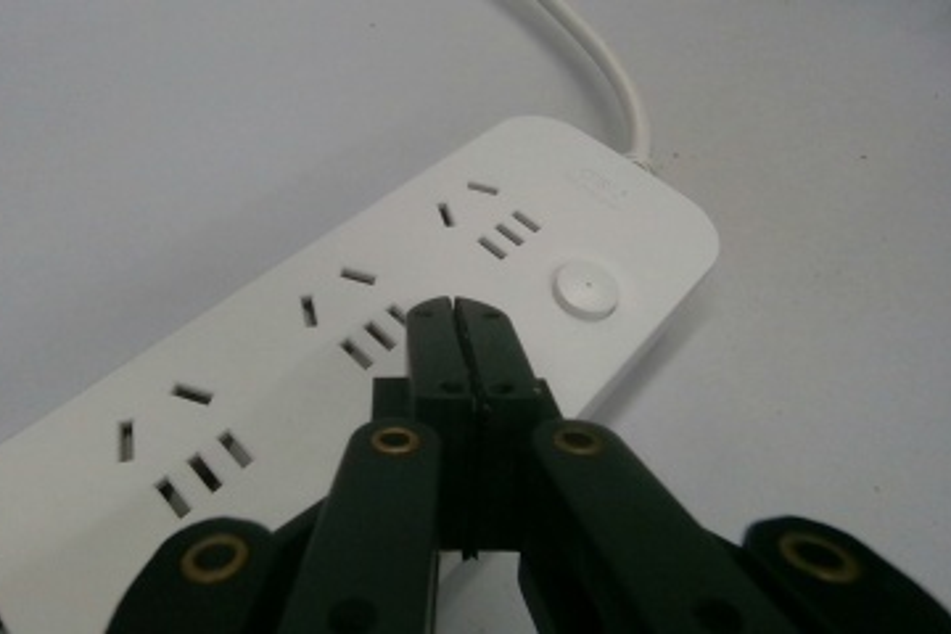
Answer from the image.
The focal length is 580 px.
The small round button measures 14 mm across.
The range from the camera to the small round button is 125 mm.
